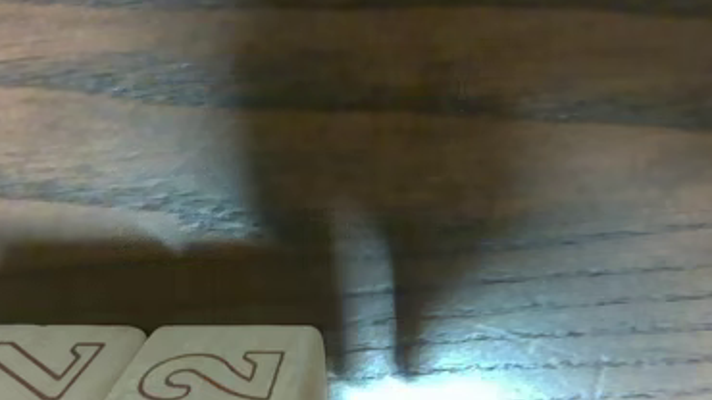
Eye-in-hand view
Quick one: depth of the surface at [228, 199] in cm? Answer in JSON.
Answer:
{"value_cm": 9.6}
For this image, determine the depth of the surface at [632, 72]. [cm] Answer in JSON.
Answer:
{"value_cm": 8.6}
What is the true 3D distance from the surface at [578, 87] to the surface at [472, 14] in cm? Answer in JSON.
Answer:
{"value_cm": 1.8}
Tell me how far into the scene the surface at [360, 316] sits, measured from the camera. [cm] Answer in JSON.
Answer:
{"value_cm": 10.1}
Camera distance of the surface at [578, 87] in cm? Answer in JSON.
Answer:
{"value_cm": 8.7}
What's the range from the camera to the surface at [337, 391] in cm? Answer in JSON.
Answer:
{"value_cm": 10.6}
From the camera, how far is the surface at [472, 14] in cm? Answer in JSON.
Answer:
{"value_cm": 8.5}
